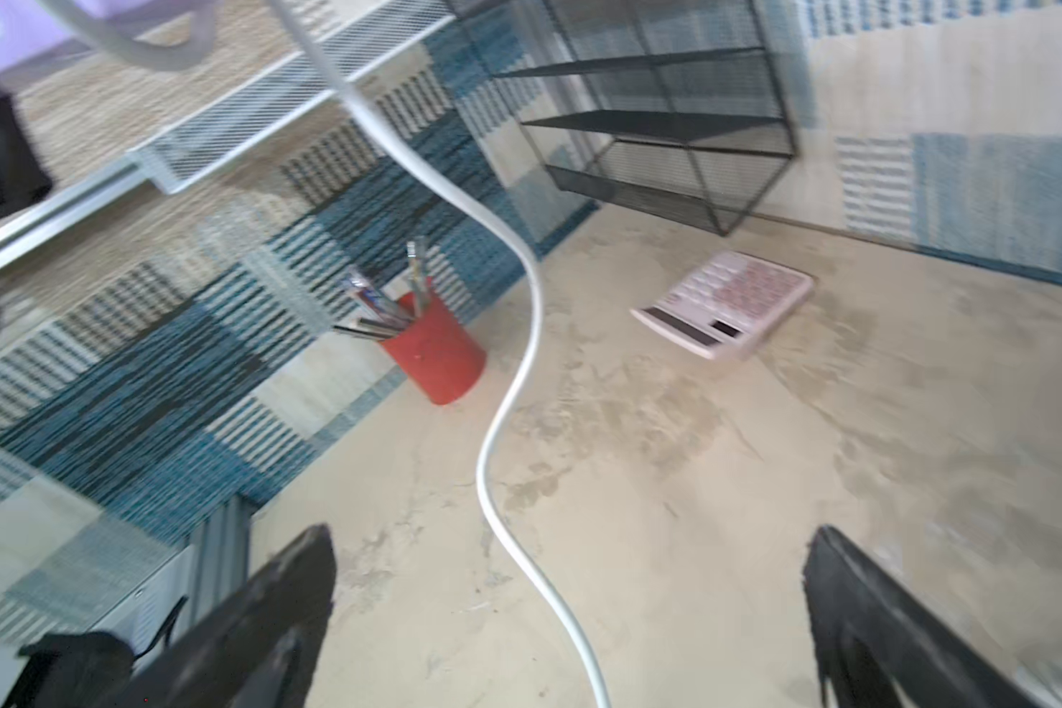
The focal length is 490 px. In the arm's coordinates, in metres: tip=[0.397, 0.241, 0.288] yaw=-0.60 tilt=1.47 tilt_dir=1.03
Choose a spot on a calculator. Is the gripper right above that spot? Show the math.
Calculator: pixel (735, 297)
Spot straight below the gripper: below the image
Offset right in the image: about 0.061 m
Offset up in the image: about 0.352 m
Image right, in the arm's axes = (cos(yaw), sin(yaw)) = (cos(-0.60), sin(-0.60)) = (0.825, -0.565)
Image up, in the arm's axes = (-sin(yaw), cos(yaw)) = (0.565, 0.825)
Move = offset right * image right + offset up * image up = 0.061 * (0.825, -0.565) + 0.352 * (0.565, 0.825) = (0.249, 0.256) m
Target = tip + move = (0.397, 0.241) + (0.249, 0.256) = (0.646, 0.497) m
Distance to move = sqrt(0.249^2 + 0.256^2) = 0.357 m
Lined up (within 0.02 m)? 0.357 >= 0.02, so no
